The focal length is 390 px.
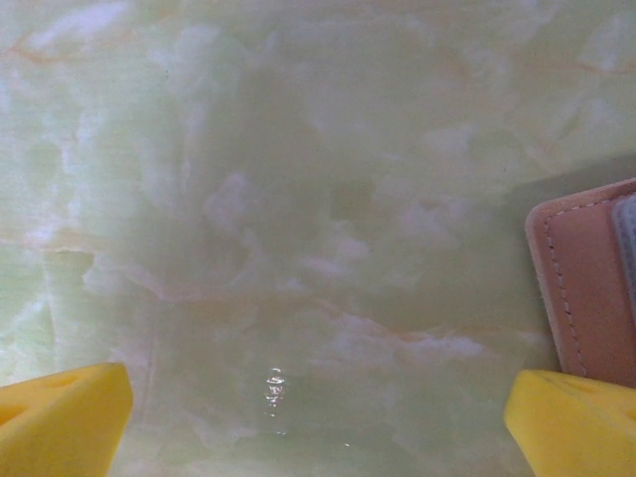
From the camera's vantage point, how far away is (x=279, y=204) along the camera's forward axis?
0.319 ft

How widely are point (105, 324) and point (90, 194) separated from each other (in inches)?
1.41

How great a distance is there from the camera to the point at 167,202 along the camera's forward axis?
0.102m

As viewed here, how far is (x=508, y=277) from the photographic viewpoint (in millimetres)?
90

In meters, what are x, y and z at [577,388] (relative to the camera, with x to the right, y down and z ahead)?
(0.051, 0.029, 0.076)

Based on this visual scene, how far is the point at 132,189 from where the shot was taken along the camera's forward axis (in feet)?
0.338

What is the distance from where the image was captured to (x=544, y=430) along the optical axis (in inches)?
3.16

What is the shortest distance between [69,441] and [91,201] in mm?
60

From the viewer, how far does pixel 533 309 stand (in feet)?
0.294

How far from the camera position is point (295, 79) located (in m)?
0.095

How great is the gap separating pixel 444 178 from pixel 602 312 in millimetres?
46

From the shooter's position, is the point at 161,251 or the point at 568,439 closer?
the point at 568,439

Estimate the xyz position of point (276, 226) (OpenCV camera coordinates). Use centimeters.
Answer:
(-1.0, -0.3, 9.8)

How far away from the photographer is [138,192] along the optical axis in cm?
10.3

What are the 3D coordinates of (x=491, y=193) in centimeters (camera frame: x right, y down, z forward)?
(4.0, -1.0, 8.9)

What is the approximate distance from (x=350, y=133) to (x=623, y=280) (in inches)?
2.70

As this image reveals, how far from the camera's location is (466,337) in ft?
0.302

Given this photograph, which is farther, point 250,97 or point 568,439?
point 250,97

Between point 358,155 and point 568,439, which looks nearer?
point 568,439

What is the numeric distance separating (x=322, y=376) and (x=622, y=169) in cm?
8.4

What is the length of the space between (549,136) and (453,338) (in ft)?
0.167
